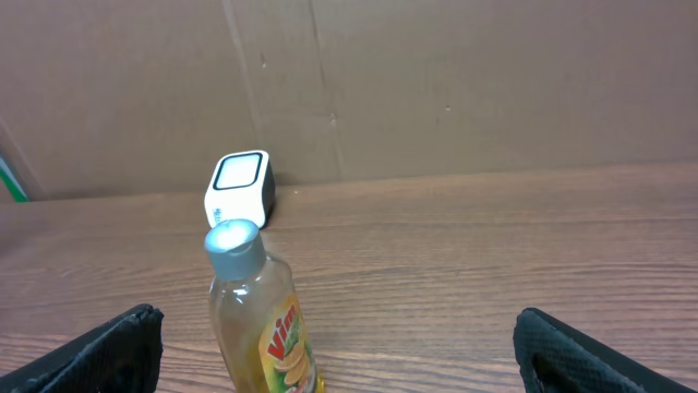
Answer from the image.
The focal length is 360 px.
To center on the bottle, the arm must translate left.
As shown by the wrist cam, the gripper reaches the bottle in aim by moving down.
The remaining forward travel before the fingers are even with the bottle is 82 mm.
